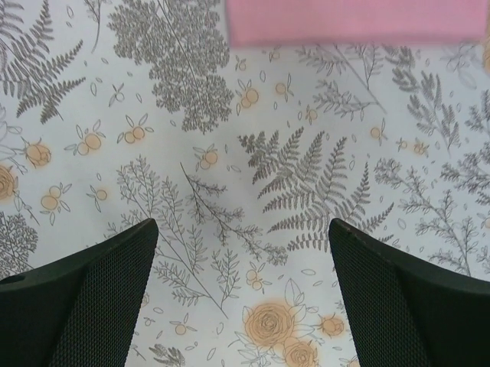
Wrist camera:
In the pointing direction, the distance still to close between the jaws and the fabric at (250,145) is 0.103 meters.
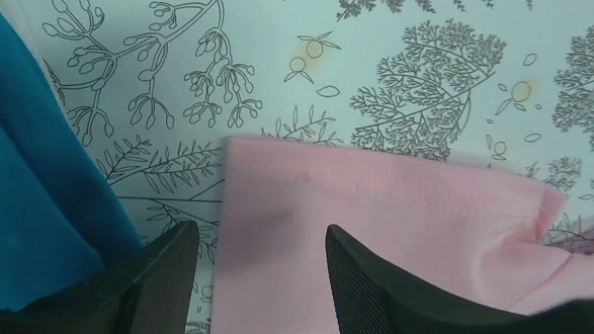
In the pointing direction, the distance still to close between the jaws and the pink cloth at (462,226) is 0.022 meters.
